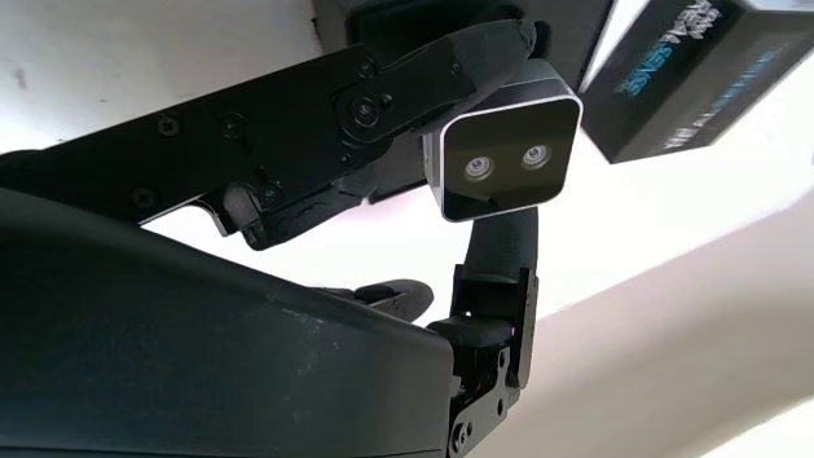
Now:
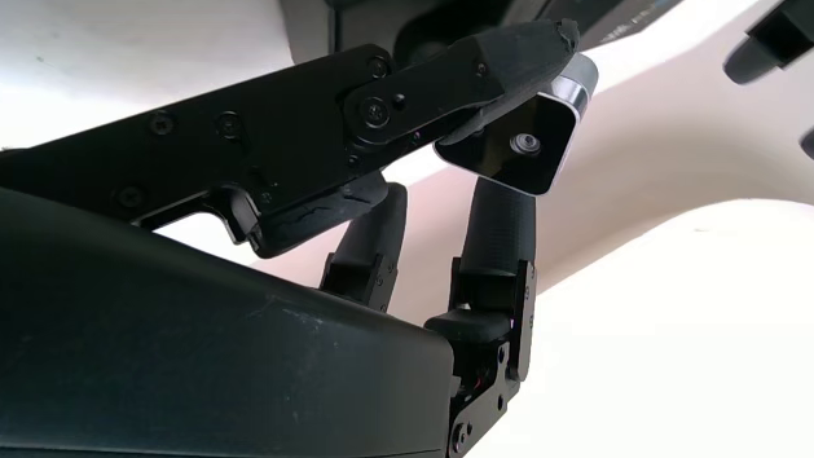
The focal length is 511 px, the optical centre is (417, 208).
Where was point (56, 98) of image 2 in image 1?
hidden
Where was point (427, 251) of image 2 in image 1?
[508, 424]
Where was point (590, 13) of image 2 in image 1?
[642, 108]
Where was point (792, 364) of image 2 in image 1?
out of view
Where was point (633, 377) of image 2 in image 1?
out of view
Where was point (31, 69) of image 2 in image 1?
[97, 107]
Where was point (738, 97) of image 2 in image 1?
out of view
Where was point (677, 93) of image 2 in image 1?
[785, 257]
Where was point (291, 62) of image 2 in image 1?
hidden
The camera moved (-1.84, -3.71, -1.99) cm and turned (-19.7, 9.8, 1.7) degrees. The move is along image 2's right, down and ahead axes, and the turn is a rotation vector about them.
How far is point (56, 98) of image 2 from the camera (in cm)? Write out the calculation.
Same point in image 1: hidden, so can't triangulate
Estimated depth ≈ 15.4 cm
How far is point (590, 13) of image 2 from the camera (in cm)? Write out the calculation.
Same point in image 1: (642, 108)
Lens distortion: small
Corrected for the turn = (642, 108) rotated by (19.7, -9.8, -1.7) degrees = (561, -89)
Disparity in y = -89 - 13 = -102 px
Pixels from centre = -89 - 208 = -297 px
Depth = (focal length × move down - pixels from centre × move ahead) / disparity = (511 × (-3.71) - (-297) × (-1.99)) / (-102) = (-1895.81 - 591.03) / (-102) = -2486.84 / (-102) = 24.4 cm
